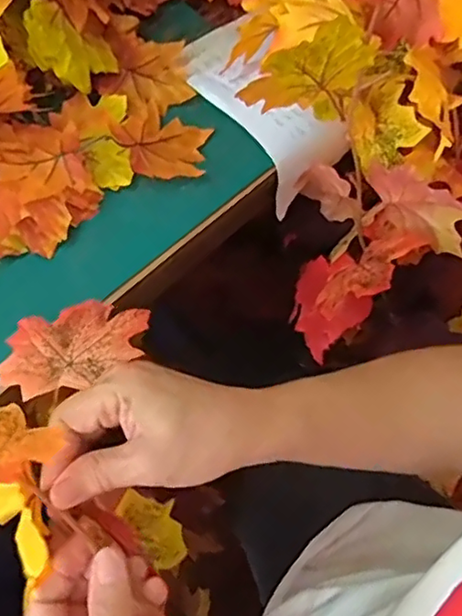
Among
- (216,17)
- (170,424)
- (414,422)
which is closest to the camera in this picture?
(170,424)

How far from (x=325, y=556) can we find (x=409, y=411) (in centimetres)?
19.1

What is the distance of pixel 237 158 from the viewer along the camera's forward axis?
1.592ft

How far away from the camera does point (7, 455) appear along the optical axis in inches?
11.11

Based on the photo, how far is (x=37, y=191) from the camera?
42.0cm

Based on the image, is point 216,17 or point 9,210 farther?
point 216,17

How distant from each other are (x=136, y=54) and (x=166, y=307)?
0.486m

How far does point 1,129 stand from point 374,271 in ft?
0.993

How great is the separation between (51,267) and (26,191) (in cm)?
5.7

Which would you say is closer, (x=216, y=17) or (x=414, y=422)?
(x=414, y=422)

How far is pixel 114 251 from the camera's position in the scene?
0.460 metres

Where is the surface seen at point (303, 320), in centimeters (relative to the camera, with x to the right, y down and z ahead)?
(6.6, 1.1, 57.4)

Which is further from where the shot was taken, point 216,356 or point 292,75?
point 216,356

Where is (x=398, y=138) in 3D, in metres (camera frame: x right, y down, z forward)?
(0.128, -0.131, 0.472)

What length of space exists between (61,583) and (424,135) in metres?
0.381

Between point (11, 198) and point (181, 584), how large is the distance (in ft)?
1.704

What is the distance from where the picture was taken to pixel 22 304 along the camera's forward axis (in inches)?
16.71

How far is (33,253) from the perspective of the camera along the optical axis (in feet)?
1.410

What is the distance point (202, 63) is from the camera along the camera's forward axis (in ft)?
1.727

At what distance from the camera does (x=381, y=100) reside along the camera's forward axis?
1.547 feet

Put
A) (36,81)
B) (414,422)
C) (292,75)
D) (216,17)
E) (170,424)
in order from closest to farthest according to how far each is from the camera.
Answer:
1. (170,424)
2. (414,422)
3. (292,75)
4. (36,81)
5. (216,17)

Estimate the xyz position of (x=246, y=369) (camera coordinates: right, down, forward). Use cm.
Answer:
(2.3, 9.7, 98.1)

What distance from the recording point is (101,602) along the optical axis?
29.2cm
